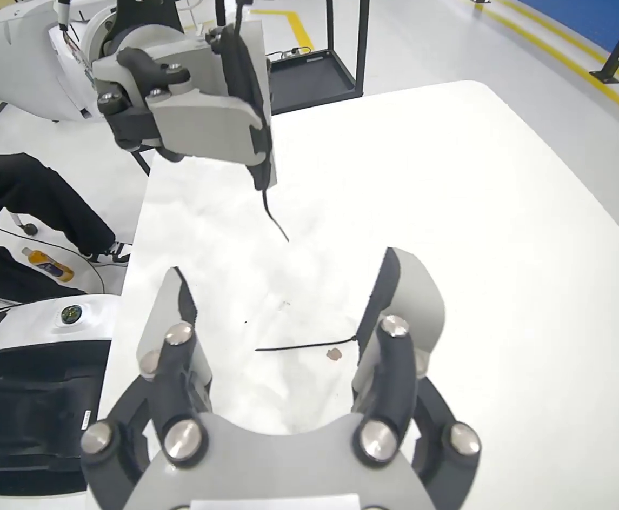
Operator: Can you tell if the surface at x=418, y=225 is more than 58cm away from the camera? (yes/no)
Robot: No.
